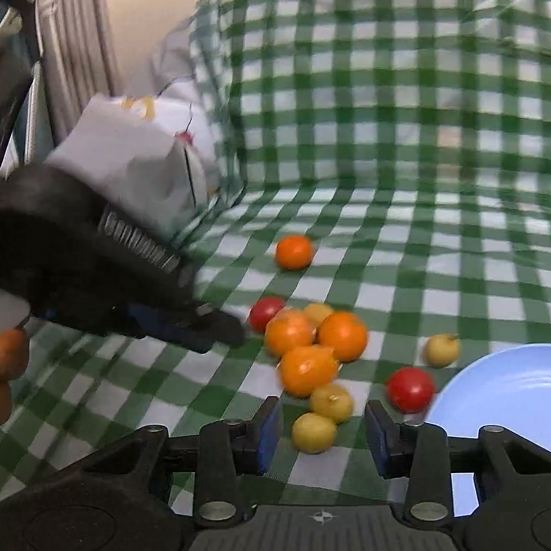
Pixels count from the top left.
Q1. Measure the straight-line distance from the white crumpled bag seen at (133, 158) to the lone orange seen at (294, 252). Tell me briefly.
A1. Approximately 24.7 centimetres.

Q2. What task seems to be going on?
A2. Probably picking up the small fruits

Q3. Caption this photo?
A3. Colorful small fruits on green gingham

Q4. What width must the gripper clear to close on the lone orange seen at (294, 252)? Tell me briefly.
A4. Just about 4.2 centimetres.

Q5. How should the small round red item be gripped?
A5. Gently, to avoid squashing it

